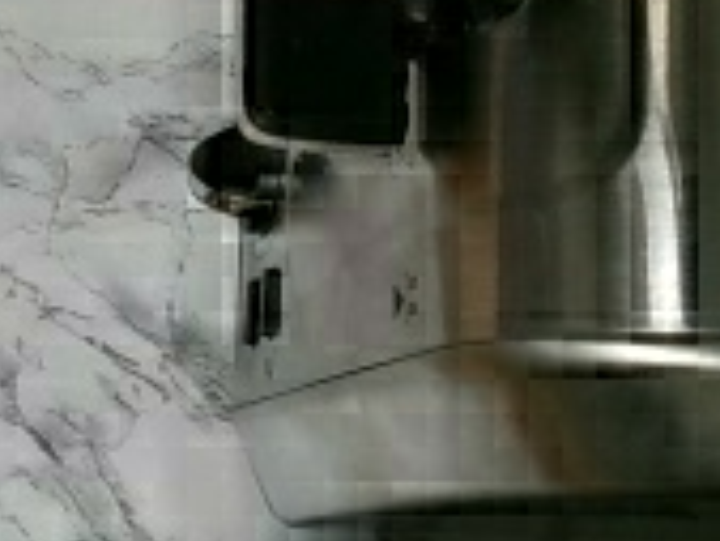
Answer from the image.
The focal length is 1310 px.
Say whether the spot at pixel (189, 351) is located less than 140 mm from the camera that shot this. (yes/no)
no

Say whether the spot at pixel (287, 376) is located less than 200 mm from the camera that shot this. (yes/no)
no

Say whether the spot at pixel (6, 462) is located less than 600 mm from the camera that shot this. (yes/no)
yes

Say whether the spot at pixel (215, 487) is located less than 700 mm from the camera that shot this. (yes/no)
yes

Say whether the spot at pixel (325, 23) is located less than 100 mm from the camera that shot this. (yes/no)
no

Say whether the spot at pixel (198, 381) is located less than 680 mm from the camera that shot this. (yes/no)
yes

